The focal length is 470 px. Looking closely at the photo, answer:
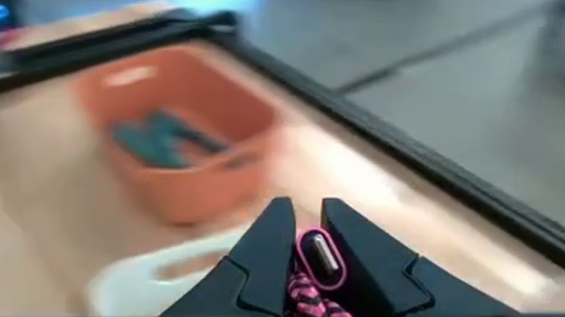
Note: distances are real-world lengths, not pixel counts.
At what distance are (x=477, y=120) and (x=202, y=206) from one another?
210.0 centimetres

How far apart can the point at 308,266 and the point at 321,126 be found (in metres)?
0.495

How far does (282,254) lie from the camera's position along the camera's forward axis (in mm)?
77

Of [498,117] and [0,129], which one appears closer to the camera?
[0,129]

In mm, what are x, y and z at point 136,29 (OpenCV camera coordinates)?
(-227, -202, 717)

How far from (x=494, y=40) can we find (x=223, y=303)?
3333mm

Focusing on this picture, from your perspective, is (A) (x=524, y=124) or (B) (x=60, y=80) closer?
(B) (x=60, y=80)

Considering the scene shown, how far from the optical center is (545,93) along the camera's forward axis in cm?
250.2

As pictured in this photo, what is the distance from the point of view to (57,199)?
44.7 centimetres

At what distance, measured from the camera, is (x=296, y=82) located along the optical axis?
0.629 m

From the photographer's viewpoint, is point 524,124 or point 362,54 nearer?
point 524,124

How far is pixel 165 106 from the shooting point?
0.551 meters

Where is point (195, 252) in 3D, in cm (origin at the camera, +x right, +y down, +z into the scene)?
(-5.9, 6.3, 31.4)

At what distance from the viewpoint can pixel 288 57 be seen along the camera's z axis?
102.76 inches

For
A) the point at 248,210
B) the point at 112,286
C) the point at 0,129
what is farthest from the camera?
the point at 0,129

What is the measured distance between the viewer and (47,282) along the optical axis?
37.4 cm

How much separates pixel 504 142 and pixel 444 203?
184.8cm

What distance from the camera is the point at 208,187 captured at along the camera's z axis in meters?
0.401

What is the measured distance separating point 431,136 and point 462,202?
172.3 cm

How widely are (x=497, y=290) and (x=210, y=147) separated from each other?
0.306 metres

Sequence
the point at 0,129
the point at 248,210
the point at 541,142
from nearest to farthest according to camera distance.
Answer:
the point at 248,210
the point at 0,129
the point at 541,142

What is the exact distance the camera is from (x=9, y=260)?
1.269 feet

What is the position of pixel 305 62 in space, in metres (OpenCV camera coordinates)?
(0.126, -0.535, 2.578)
